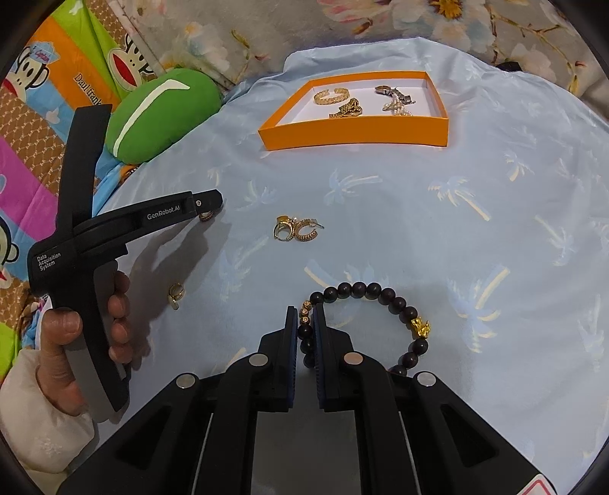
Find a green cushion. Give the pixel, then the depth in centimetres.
(164, 114), 44 cm
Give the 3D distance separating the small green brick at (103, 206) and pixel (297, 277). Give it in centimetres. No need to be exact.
not in this picture
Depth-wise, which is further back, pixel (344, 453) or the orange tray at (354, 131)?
the orange tray at (354, 131)
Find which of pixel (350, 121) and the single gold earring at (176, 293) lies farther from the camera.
pixel (350, 121)
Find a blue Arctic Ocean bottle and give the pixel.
no blue Arctic Ocean bottle visible
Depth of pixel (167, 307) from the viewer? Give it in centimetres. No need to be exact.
16 cm
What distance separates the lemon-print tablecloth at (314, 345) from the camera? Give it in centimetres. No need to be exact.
not visible
